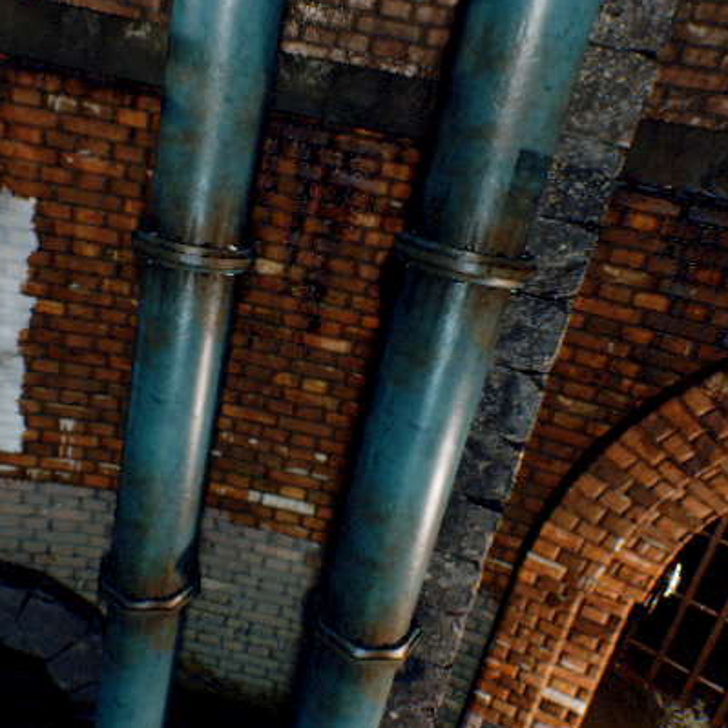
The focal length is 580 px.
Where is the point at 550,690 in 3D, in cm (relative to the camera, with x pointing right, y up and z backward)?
(113, -201, -390)

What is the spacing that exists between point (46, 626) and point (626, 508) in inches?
141

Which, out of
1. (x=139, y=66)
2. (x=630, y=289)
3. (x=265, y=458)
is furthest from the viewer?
(x=265, y=458)

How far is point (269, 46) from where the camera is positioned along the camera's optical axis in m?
2.42

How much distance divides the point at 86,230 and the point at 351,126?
154 centimetres

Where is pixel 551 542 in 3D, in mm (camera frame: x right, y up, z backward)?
(1013, -973, -3415)

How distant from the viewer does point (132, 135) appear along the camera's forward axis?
2906mm

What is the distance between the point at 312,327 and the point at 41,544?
231 centimetres

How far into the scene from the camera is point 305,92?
111 inches

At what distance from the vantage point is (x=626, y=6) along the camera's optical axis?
2557 millimetres

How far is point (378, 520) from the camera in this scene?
119 inches

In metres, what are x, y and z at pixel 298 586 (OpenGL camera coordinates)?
(-0.46, -1.46, -3.95)

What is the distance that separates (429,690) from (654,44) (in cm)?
372

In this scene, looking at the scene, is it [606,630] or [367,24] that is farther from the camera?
[606,630]

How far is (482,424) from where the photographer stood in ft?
10.6

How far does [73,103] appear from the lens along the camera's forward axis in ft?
9.16

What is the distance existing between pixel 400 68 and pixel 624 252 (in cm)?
146

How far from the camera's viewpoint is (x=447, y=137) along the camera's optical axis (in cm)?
250

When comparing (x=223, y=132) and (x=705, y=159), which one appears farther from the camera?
(x=705, y=159)

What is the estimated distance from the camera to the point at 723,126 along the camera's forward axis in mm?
2804

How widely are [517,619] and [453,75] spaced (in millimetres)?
3006

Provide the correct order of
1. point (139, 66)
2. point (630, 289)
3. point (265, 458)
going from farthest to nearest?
point (265, 458)
point (630, 289)
point (139, 66)

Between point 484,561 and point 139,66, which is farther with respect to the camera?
point 484,561
